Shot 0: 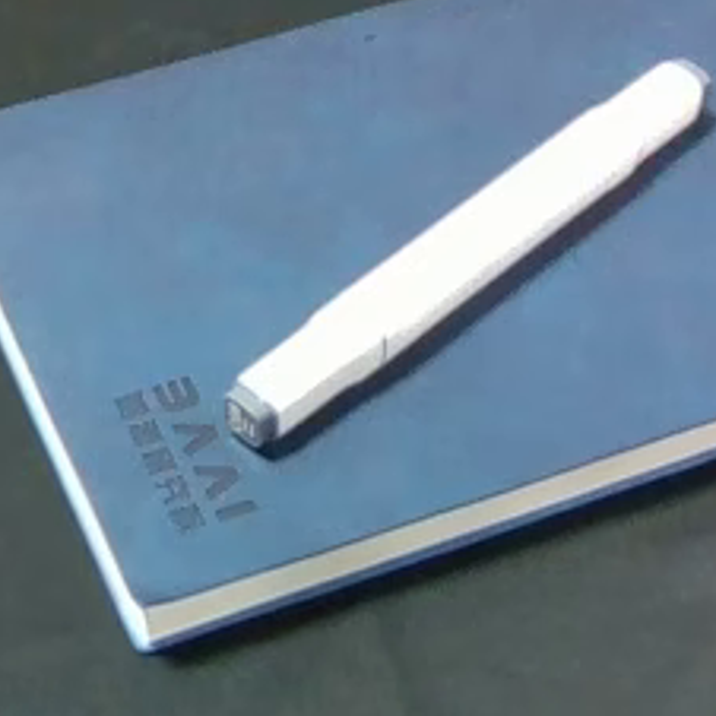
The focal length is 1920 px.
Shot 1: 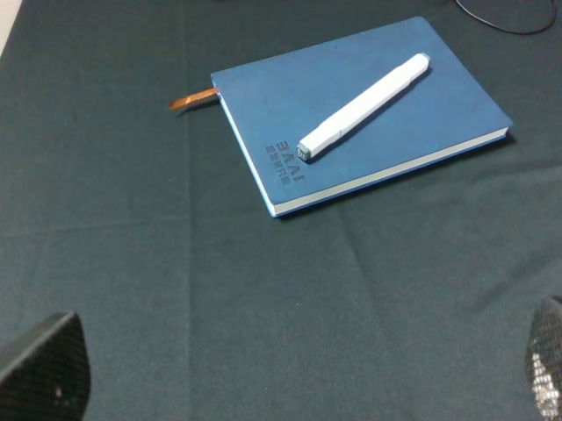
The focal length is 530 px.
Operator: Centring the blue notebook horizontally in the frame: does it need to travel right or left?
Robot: Left.
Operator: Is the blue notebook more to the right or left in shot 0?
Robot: Left.
